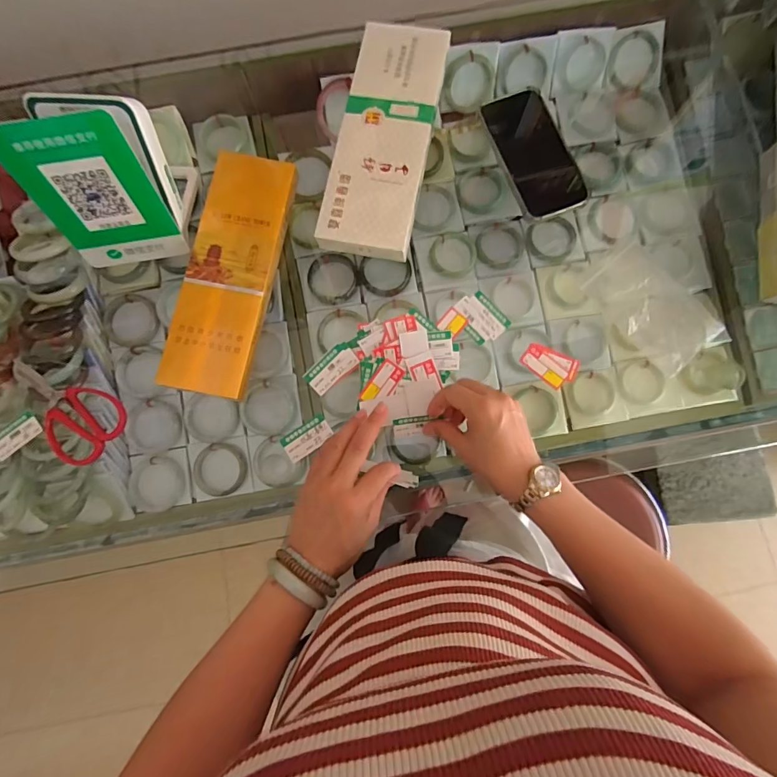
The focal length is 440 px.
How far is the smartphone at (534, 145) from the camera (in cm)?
51.4
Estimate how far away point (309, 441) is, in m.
0.476
